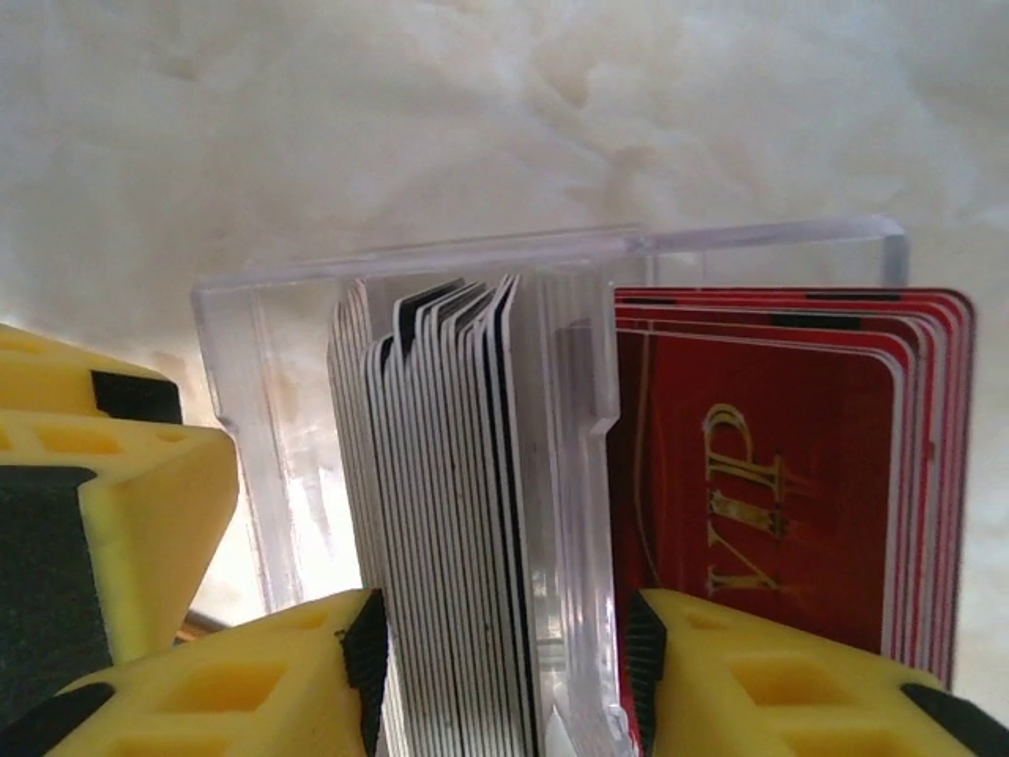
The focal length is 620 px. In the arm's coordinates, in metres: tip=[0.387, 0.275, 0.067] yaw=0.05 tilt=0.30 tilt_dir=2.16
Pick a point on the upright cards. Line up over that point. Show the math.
Upright cards: at (450, 522)
Spot straight below the gripper: (508, 619)
Gap right in the image ≈ -0.008 m
Gap up in the image ≈ 0.016 m
Image right, in the arm's axes = (cos(yaw), sin(yaw)) = (cos(0.05), sin(0.05)) = (0.999, 0.050)
Image up, in the arm's axes = (-sin(yaw), cos(yaw)) = (-0.050, 0.999)
Move = gap right × image right + gap up × image up = -0.008 × (0.999, 0.050) + 0.016 × (-0.050, 0.999) = (-0.009, 0.016) m
New position = tip + move = (0.387, 0.275) + (-0.009, 0.016) = (0.378, 0.291) m
Length of the move = √((-0.009)² + 0.016²) = 0.018 m
Lined up to begin with (within 0.02 m)? 0.018 < 0.02, so yes
